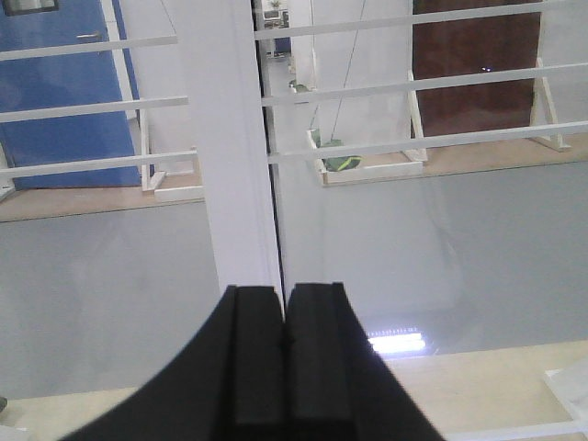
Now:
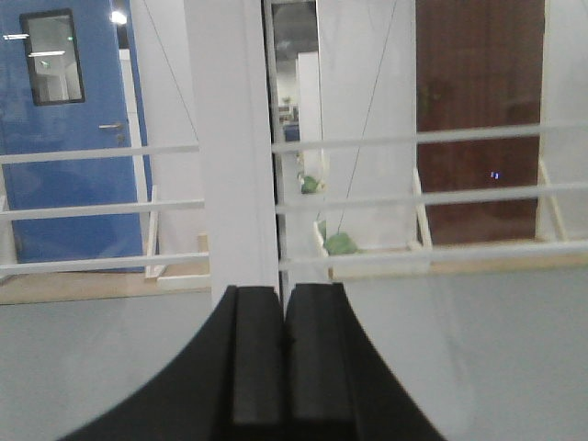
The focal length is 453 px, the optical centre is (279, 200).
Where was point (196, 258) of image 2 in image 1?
[189, 167]
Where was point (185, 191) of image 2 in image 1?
[172, 100]
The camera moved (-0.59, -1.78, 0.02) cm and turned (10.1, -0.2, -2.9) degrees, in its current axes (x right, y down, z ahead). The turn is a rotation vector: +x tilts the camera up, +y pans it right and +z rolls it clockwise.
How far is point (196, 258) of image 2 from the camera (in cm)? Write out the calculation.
Match in image 1: (189, 167)
Lens distortion: small
With the camera's turn undone = (189, 167) rotated by (-10.1, 0.2, 2.9) degrees = (190, 243)
Shift in y = 243 - 258 = -15 px
Pixels from centre = 243 - 200 = 43 px
Depth = (focal length · move down - pixels from centre · move ahead) / shift = (453 · (-1.78) - 43 · 0.02) / (-15) = (-806.34 - 0.86) / (-15) = -807.2 / (-15) = 53.8 cm
